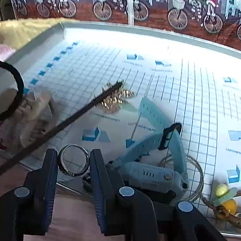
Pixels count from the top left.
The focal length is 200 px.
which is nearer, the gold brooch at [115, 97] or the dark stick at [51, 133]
I'd say the dark stick.

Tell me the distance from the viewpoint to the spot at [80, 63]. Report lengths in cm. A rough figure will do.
Roughly 27 cm from the viewpoint.

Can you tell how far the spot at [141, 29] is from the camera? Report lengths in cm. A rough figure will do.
Depth: 29 cm.

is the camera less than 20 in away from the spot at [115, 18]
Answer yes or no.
No

